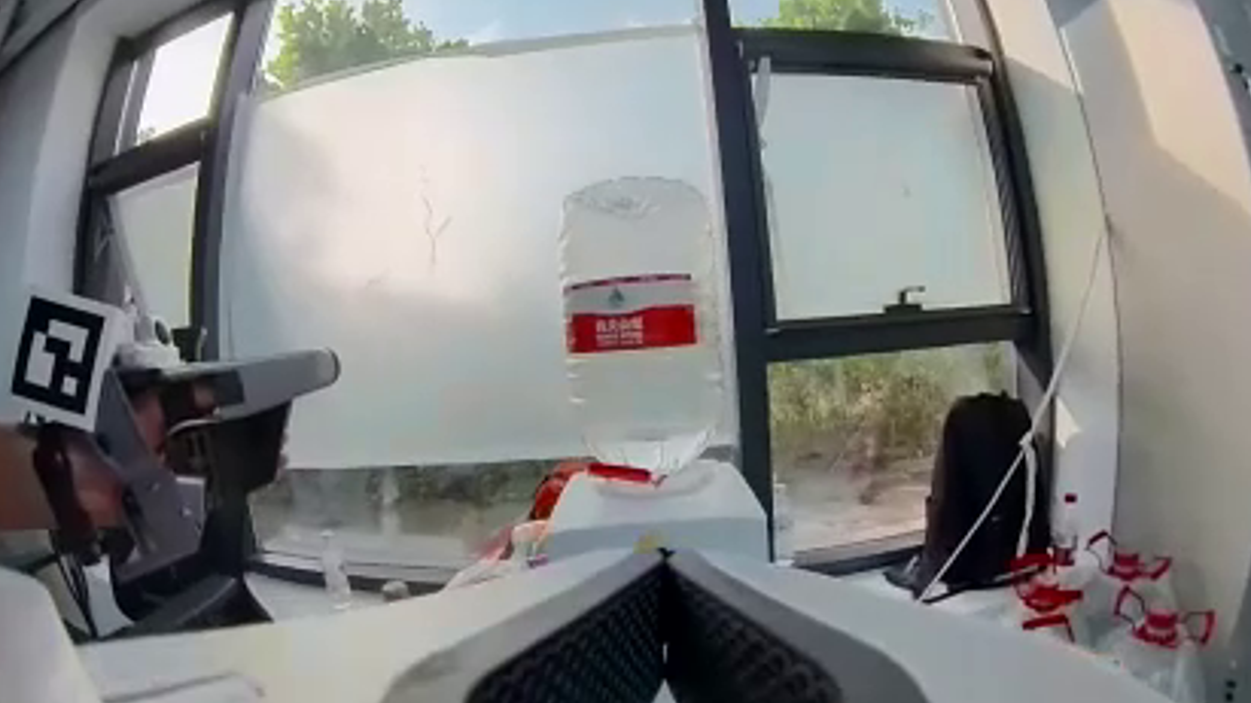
Do you know how wide the bottle at x=637, y=238 is (centimetres)?
21.3 cm
Need depth of the bottle at x=637, y=238 from the camera. Give it in centimetres.
61.5 cm
how long the bottle at x=637, y=238 in real life
Give it in centimetres.
42.5 cm
